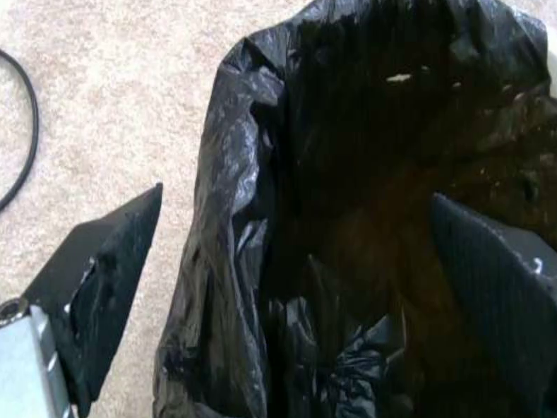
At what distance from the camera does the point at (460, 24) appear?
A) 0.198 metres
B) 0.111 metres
A)

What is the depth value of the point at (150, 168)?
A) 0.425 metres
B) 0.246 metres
A)

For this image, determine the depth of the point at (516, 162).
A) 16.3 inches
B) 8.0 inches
B)

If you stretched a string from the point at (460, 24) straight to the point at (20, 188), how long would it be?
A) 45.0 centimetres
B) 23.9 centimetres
A)

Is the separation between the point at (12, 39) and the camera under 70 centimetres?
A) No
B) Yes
B)

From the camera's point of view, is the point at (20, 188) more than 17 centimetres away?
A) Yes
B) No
A)

